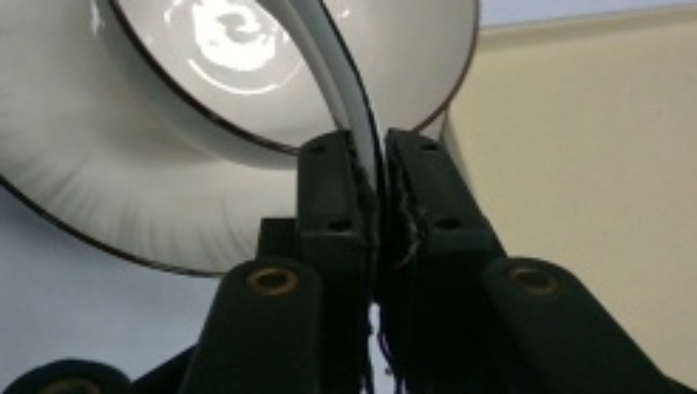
Is the white bowl near (x=389, y=9) at less than 0.3 m from the camera?
A. No
B. Yes
Answer: B
what is distance of the spot at (x=100, y=369) to the camera
A. 0.029 m
B. 0.042 m
C. 0.061 m
Answer: C
Depth estimate for the spot at (x=655, y=21), please.
A. 0.619 m
B. 0.205 m
C. 0.356 m
D. 1.076 m
Answer: C
How far is the spot at (x=440, y=375) from me, looking through this camera?
A. 0.157 m
B. 0.284 m
C. 0.086 m
Answer: C
How much distance separates the camera from the spot at (x=607, y=185)?
A. 0.165 m
B. 0.312 m
Answer: B
Judging from the image, how far is the white bowl near (x=389, y=9) from the spot at (x=100, y=369)?
A. 0.257 m
B. 0.164 m
Answer: B
